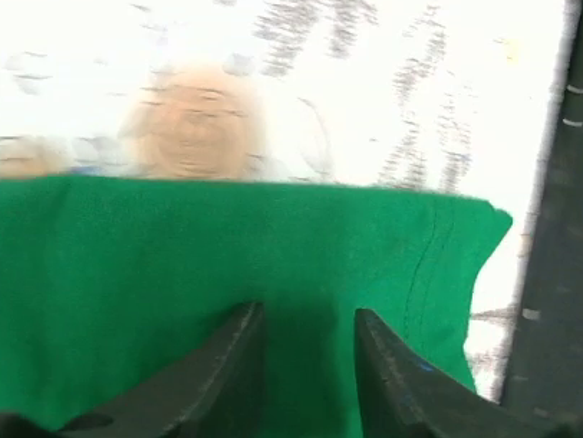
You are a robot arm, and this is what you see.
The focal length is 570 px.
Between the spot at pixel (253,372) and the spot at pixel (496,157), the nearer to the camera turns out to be the spot at pixel (253,372).
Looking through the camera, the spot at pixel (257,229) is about 13.8 centimetres away.
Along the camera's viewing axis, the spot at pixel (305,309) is 14.7 centimetres out.
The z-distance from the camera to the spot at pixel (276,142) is 14.3 centimetres.
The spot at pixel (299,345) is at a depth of 14.9 centimetres.
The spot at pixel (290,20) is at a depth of 13.6 centimetres.
